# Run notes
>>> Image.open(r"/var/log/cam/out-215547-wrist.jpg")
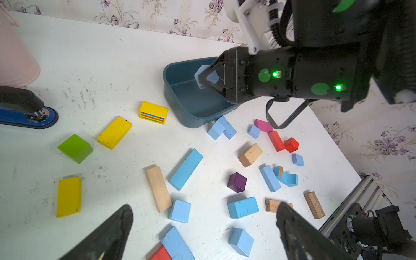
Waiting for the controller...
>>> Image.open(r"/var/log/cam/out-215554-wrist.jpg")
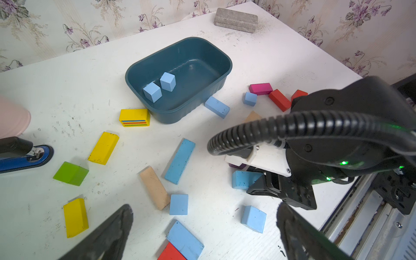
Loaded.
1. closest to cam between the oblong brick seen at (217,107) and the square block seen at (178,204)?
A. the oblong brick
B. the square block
B
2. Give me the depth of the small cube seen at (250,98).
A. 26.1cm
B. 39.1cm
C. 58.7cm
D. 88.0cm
B
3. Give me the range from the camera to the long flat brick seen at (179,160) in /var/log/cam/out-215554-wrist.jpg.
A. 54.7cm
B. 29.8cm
B
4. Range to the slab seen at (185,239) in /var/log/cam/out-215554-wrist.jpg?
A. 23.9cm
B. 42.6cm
A
